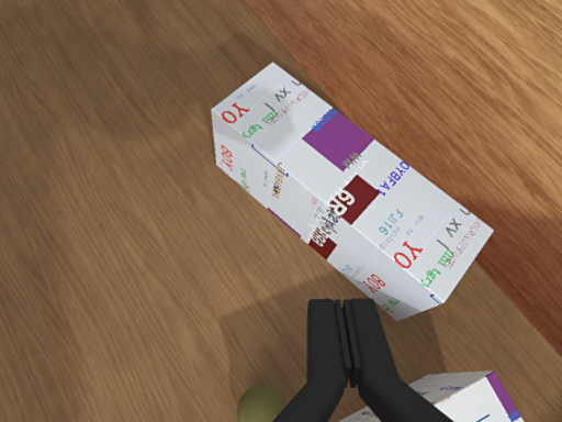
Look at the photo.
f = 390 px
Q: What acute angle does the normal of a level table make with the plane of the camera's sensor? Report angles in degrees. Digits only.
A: 65
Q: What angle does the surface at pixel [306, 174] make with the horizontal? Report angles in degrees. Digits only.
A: 0
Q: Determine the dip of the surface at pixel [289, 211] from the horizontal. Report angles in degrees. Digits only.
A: 90
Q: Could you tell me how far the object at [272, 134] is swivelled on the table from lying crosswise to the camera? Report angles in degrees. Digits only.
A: 42
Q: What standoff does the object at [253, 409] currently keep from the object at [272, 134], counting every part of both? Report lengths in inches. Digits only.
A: 4.9
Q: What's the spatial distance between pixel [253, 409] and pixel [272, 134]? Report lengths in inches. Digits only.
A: 8.8
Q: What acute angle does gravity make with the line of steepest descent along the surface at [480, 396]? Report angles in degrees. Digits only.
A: 90
